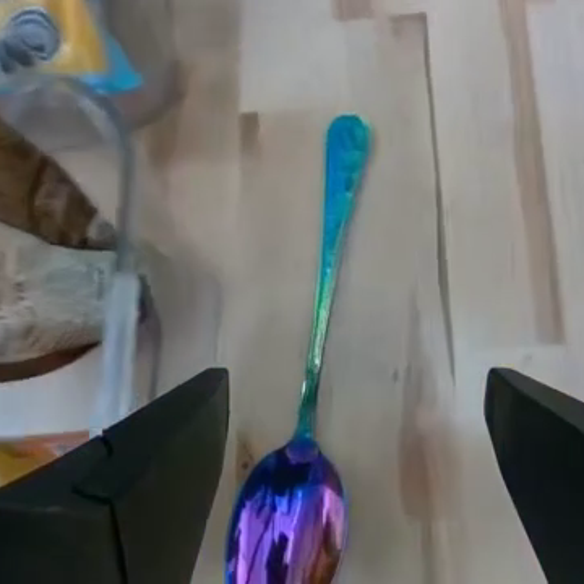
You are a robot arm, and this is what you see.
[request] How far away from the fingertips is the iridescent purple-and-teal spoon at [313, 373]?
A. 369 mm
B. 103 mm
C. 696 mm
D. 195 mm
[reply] B
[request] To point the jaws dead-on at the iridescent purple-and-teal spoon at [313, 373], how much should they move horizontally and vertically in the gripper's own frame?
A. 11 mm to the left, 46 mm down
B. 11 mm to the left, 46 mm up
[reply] A
